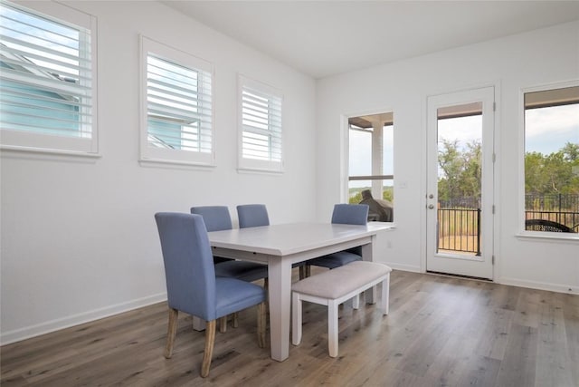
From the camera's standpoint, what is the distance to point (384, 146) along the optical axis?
4.92 meters

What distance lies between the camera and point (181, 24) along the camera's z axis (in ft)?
11.3

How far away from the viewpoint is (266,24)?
3.66 m

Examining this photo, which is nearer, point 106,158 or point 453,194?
point 106,158

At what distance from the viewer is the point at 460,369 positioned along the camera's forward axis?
6.51 ft

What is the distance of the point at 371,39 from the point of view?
401cm

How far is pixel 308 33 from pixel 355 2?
2.57ft

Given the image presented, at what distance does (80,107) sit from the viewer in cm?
272

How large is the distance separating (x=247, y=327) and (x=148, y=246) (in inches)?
49.9

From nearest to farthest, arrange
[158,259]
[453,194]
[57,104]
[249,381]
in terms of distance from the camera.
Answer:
[249,381], [57,104], [158,259], [453,194]

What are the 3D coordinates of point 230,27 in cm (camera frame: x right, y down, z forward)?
(-66, -185, 374)

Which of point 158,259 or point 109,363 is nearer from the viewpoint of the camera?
point 109,363

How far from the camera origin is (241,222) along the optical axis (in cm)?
335

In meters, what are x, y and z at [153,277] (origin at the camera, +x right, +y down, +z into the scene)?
(-1.30, 0.81, 3.21)

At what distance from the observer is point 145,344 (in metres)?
2.30

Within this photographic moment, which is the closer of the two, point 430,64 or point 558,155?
point 558,155

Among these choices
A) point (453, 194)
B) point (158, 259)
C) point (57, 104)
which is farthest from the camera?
point (453, 194)

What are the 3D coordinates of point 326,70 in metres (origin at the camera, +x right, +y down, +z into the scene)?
(0.56, -1.87, 5.08)

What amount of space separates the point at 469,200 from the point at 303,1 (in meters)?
3.02

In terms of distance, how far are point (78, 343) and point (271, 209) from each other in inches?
107

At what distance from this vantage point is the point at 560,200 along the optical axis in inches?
145

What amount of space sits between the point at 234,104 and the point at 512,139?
10.7 ft

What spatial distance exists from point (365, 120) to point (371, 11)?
6.28 ft
